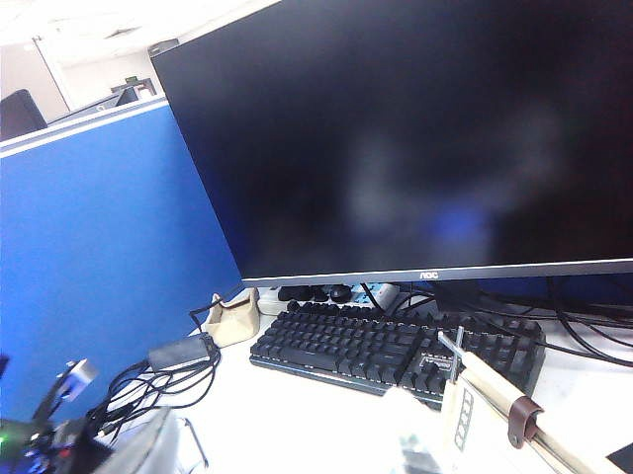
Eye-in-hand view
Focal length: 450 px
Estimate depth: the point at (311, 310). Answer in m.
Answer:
0.78 metres.
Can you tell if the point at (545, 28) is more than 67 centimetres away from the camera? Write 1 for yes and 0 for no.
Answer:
0
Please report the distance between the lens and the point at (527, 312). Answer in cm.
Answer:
67 centimetres.
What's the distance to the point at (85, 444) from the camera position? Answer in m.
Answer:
0.46 metres.
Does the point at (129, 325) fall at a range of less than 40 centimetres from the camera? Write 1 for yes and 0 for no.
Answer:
0
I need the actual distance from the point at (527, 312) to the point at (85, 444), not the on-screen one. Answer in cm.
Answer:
59 centimetres.
